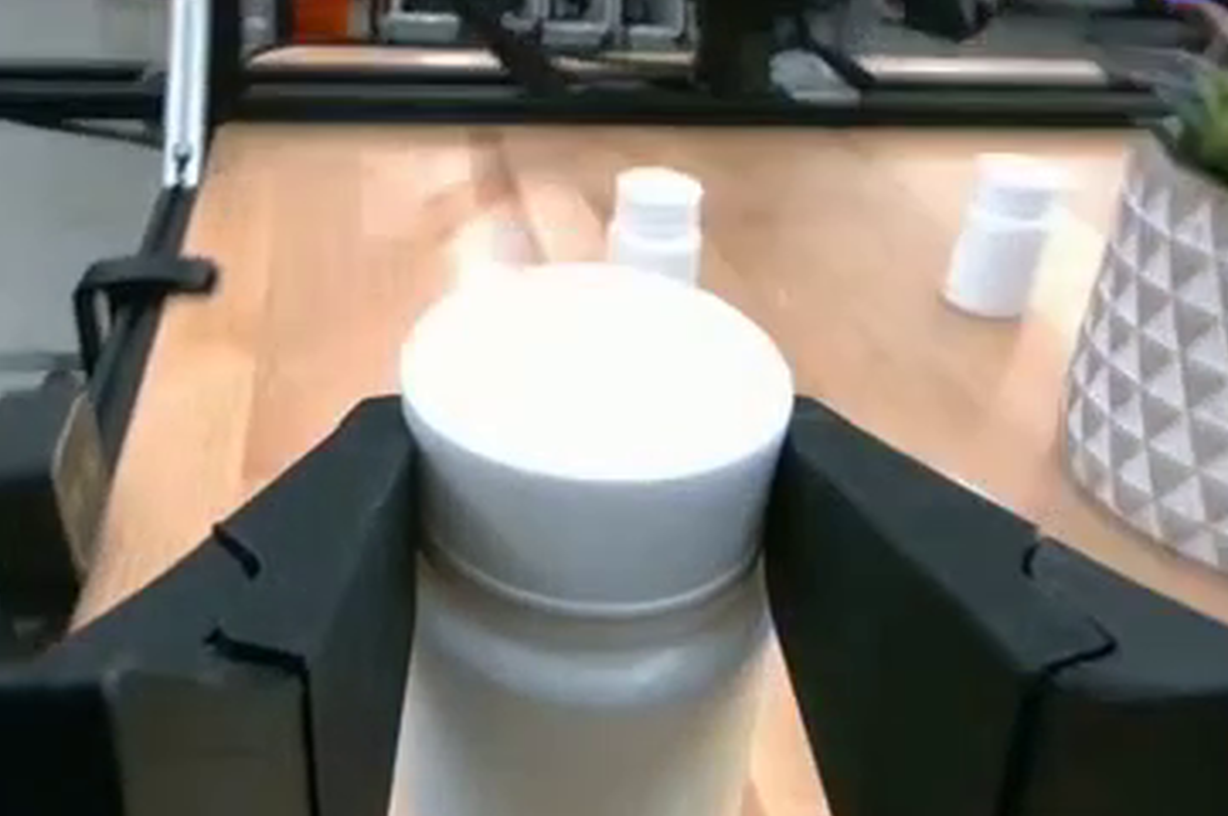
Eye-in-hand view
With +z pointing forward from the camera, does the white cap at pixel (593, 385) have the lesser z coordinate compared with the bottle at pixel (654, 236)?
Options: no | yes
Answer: yes
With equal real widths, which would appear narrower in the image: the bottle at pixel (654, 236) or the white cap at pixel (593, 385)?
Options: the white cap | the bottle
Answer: the bottle
